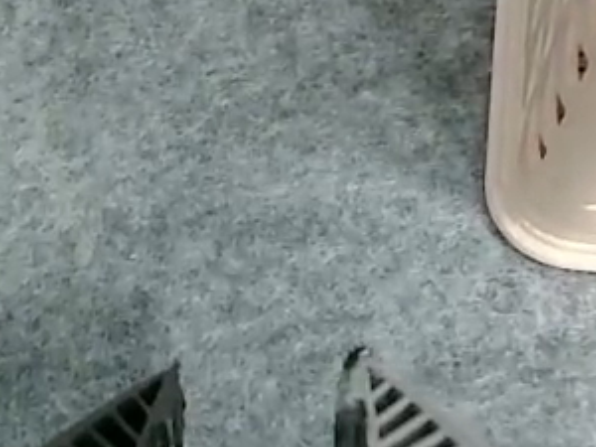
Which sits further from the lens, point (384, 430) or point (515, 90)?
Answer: Point (515, 90).
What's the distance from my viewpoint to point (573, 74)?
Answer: About 5.8 inches.
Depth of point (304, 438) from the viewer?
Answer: About 7.3 inches.
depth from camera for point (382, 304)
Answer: About 7.7 inches.
